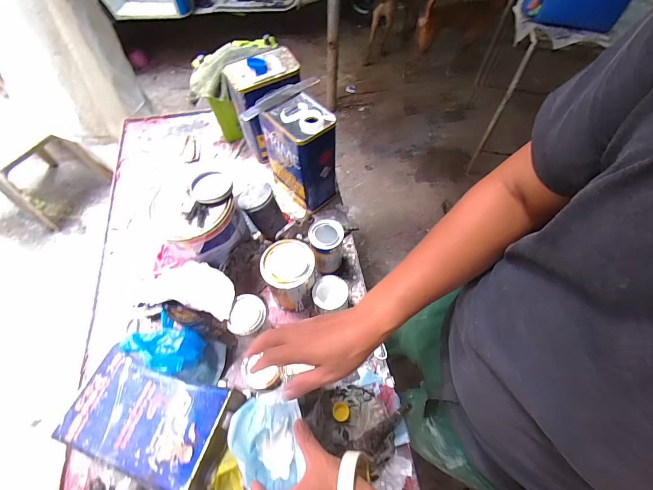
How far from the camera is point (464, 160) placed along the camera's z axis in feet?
6.234

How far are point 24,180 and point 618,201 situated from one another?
2.733 m

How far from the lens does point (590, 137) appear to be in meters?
0.269

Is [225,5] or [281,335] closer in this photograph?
[281,335]

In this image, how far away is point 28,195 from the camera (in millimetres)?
1784

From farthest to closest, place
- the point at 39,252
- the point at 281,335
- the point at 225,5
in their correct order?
the point at 225,5
the point at 39,252
the point at 281,335

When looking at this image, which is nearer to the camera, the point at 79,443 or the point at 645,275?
the point at 645,275

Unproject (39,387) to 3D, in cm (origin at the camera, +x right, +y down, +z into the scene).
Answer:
(-115.3, 57.2, 131.4)

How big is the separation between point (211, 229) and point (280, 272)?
15.1 cm

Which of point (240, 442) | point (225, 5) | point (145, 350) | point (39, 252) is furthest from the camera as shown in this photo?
point (225, 5)

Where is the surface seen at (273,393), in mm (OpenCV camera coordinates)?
(-78, 221, 485)

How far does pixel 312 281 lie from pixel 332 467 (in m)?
0.340

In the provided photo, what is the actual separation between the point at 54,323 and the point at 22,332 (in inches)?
5.07

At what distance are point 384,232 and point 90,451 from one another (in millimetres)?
1418

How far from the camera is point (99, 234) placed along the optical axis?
1.680 metres

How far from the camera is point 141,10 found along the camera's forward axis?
2.019 m

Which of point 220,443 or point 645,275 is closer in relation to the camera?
point 645,275

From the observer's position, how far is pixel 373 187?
73.33 inches

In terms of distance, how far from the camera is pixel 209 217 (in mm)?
614

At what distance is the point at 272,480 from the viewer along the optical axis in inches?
17.41

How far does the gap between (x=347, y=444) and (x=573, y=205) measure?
526mm

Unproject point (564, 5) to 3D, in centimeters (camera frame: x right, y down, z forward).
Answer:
(89.0, -89.2, 122.1)

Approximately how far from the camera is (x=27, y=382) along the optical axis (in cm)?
131.7
